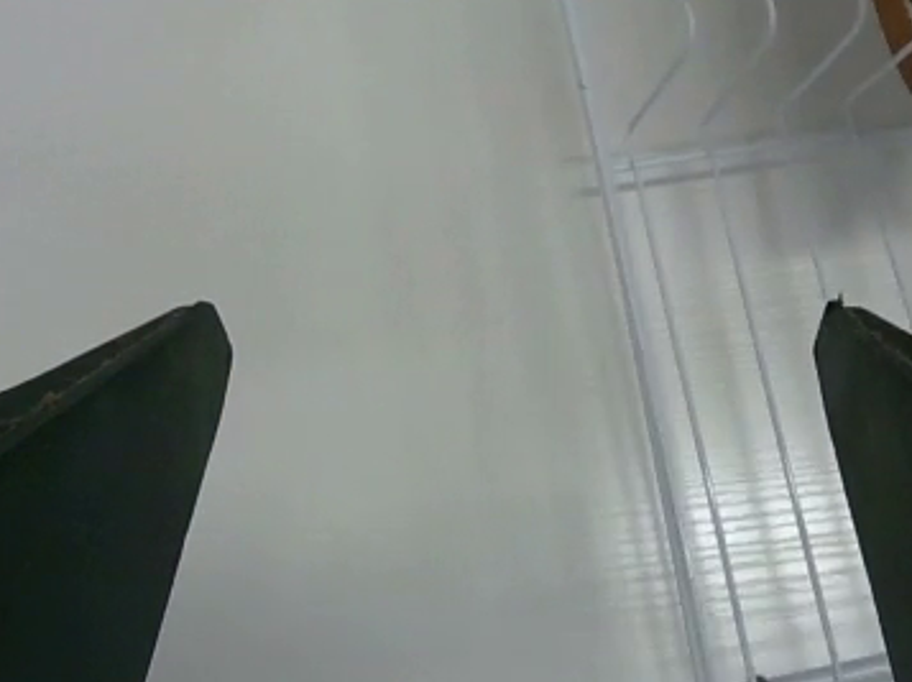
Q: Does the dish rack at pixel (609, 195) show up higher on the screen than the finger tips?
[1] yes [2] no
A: [1] yes
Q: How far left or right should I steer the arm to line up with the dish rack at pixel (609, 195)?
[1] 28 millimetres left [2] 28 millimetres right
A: [2] 28 millimetres right
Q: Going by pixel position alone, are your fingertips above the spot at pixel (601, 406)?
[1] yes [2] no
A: [1] yes
